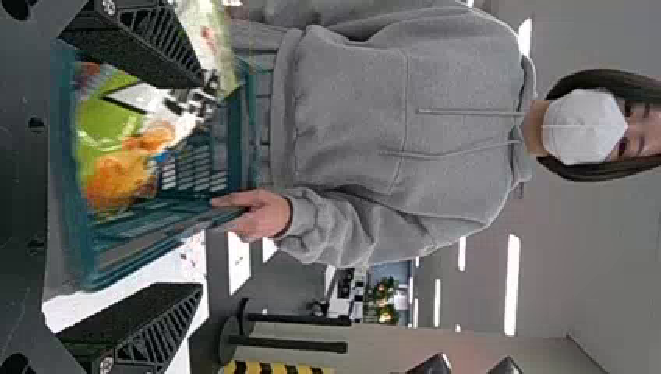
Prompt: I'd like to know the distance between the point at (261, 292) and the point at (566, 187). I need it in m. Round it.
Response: 3.0

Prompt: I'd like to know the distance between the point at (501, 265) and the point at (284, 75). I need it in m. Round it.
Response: 4.7

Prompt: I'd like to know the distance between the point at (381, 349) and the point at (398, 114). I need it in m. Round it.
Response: 2.6

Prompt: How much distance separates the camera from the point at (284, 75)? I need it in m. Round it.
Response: 0.6

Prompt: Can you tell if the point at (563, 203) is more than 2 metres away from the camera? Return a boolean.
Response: true

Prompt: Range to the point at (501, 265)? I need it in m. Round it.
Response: 4.5

